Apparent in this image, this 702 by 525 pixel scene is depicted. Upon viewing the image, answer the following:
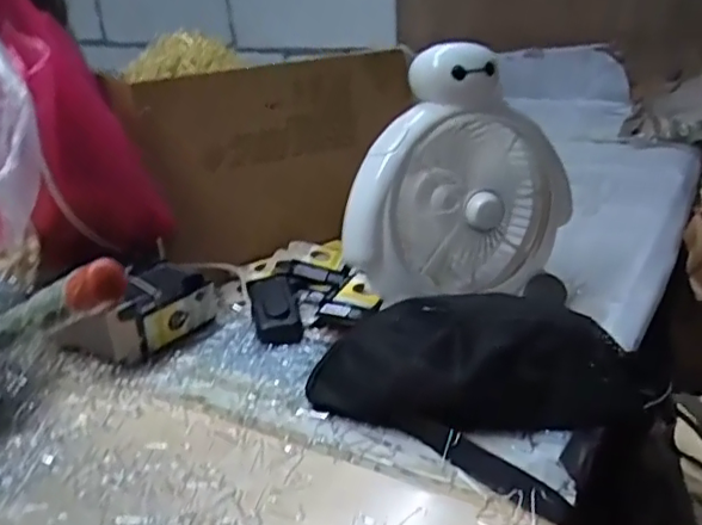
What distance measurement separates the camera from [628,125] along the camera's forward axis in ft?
4.310

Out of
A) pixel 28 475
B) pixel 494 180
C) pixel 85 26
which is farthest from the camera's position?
pixel 85 26

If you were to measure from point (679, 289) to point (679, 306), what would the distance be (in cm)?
2.2

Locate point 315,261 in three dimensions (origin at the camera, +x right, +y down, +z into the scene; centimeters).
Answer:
(-4.3, -0.1, 83.0)

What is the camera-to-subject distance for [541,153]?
0.723 m

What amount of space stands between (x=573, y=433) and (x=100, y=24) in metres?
2.664

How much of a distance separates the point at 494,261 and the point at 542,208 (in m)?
0.084

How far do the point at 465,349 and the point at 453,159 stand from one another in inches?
11.47

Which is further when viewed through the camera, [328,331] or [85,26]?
[85,26]

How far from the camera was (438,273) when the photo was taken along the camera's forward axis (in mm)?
786

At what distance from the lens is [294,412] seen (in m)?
0.591

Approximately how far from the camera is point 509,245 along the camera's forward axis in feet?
2.556

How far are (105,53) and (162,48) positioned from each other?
100.1 cm

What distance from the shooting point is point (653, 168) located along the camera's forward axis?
1.144 m

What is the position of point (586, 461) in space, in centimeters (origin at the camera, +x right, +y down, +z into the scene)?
(18.3, 15.4, 52.4)

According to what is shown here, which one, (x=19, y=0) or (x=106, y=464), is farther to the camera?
(x=19, y=0)

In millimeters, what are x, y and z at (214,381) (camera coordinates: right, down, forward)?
(-131, 114, 649)

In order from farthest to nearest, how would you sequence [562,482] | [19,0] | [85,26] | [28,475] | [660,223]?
1. [85,26]
2. [660,223]
3. [19,0]
4. [28,475]
5. [562,482]

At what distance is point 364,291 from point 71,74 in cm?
36.6

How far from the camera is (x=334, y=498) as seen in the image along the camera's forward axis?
0.491 meters

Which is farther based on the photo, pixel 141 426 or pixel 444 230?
pixel 444 230

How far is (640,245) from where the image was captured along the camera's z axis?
38.44 inches

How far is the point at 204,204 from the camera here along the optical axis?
833 millimetres
